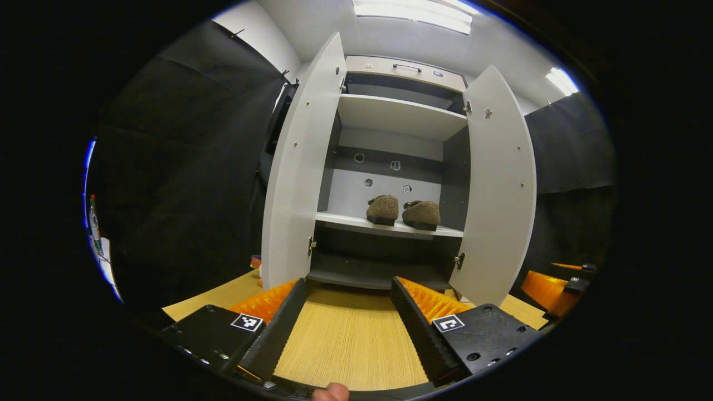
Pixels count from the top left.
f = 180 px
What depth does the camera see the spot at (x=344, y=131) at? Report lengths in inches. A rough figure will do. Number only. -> 30
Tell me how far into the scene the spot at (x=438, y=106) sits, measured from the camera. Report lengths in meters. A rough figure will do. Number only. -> 0.63
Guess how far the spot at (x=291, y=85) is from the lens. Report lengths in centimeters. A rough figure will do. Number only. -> 102
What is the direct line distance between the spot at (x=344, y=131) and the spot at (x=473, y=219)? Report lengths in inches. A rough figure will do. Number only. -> 26
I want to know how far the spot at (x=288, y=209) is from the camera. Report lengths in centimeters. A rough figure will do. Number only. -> 28
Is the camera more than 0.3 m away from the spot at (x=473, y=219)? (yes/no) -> yes
